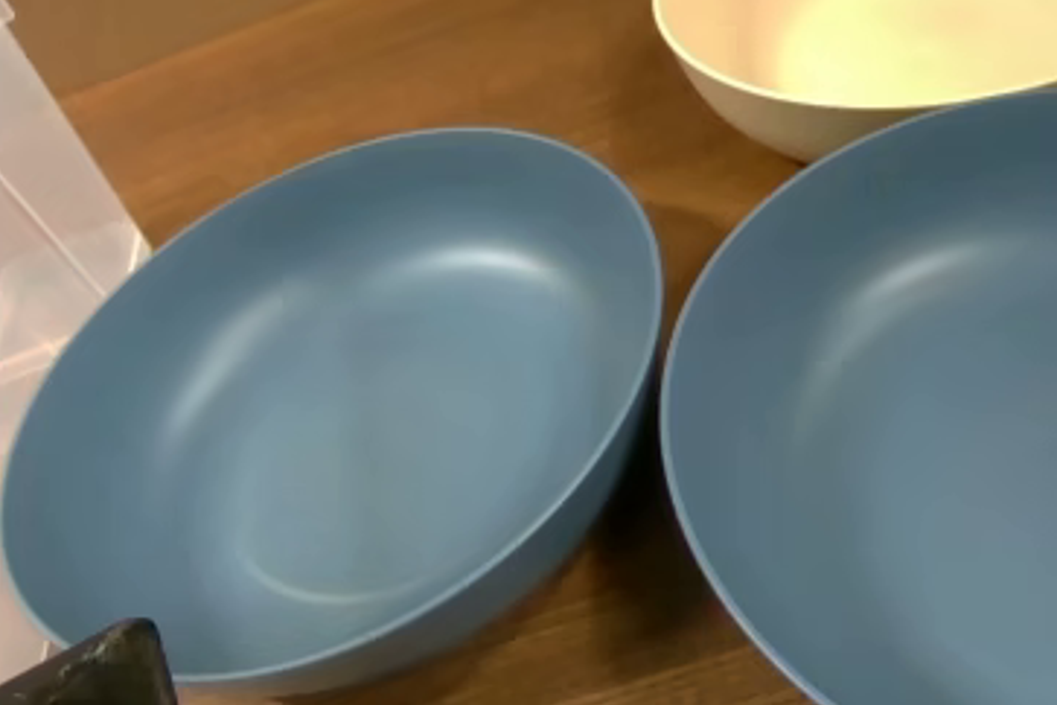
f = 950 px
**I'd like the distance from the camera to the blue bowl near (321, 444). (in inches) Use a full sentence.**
Relative to the camera, the blue bowl near (321, 444) sits at a depth of 12.2 in.

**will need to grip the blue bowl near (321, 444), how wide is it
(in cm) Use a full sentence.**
The real width of the blue bowl near (321, 444) is roughly 19.0 cm.

